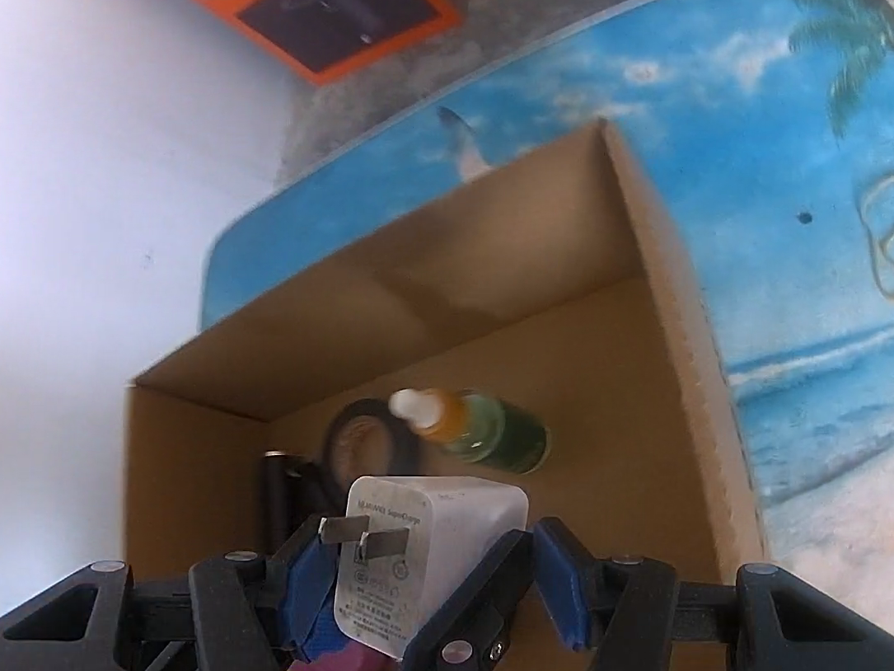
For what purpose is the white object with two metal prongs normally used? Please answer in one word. Charging
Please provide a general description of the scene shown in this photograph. A gripper with black and blue fingers is holding a white plug-in power adapter above an open box. Inside the box are a green bottle with an orange and white top, a roll of black tape and a dark cylindrical object. The box rests on a surface printed with a beach scene, beside a pale wall.
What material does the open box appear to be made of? The box appears to be made of cardboard.
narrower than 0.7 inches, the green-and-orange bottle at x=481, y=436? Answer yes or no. No
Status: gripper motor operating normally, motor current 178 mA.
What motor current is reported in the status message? The reported motor current is 178 mA.
